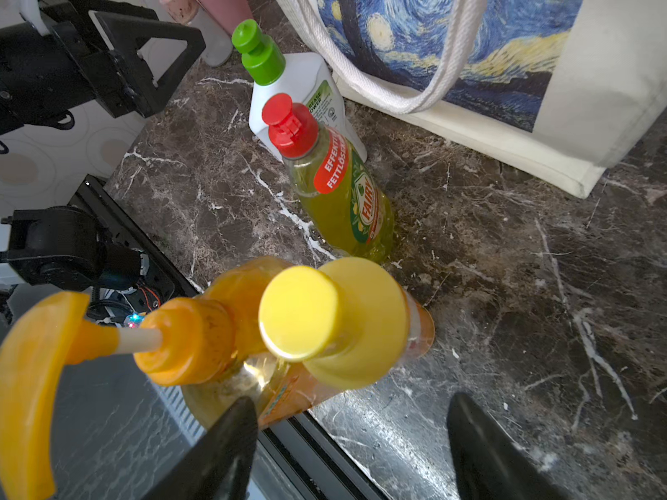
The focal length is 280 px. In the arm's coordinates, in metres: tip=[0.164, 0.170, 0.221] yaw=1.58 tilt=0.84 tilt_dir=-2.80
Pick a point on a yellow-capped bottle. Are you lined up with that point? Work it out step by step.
Yellow-capped bottle: pixel (334, 322)
Going straight down, the gripper lands at: (423, 370)
Gap right in the picture ≈ 0.001 m
Gap up in the picture ≈ 0.025 m
Picture right, in the arm's axes = (cos(yaw), sin(yaw)) = (cos(1.58), sin(1.58)) = (-0.009, 1.000)
Picture up, in the arm's axes = (-sin(yaw), cos(yaw)) = (-1.000, -0.009)
Move = gap right * picture right + gap up * picture up = 0.001 * (-0.009, 1.000) + 0.025 * (-1.000, -0.009) = (-0.025, 0.001) m
Goal = tip + move = (0.164, 0.170) + (-0.025, 0.001) = (0.139, 0.171) m
Distance to move = sqrt((-0.025)^2 + 0.001^2) = 0.025 m
Lined up (within 0.02 m)? 0.025 >= 0.02, so no
